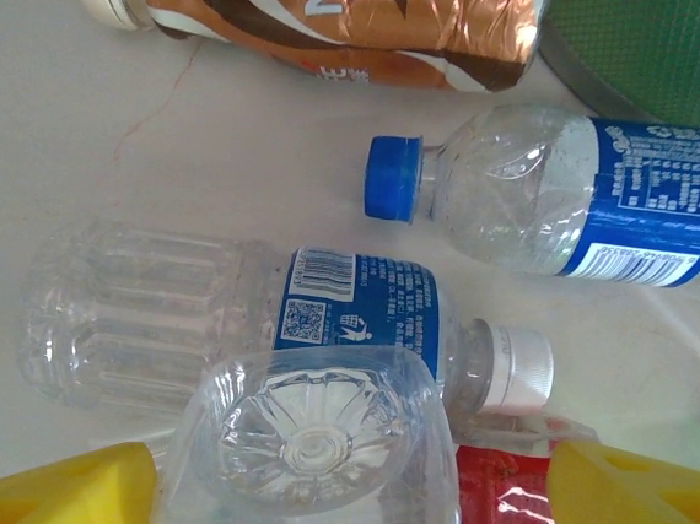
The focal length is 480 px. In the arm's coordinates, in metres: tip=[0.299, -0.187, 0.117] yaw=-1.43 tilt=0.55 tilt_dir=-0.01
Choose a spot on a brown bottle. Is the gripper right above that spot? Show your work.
Brown bottle: at (458, 42)
Where the gripper would land: (351, 467)
Offset right in the image ≈ 0.041 m
Offset up in the image ≈ 0.118 m
Image right, in the arm's axes = (cos(yaw), sin(yaw)) = (cos(-1.43), sin(-1.43)) = (0.140, -0.990)
Image up, in the arm's axes = (-sin(yaw), cos(yaw)) = (0.990, 0.140)
Move = offset right · image right + offset up · image up = 0.041 · (0.140, -0.990) + 0.118 · (0.990, 0.140) = (0.123, -0.024) m
New position = tip + move = (0.299, -0.187) + (0.123, -0.024) = (0.422, -0.211) m
Length of the move = √(0.123² + (-0.024)²) = 0.125 m
Lined up (within 0.02 m)? 0.125 ≥ 0.02, so no
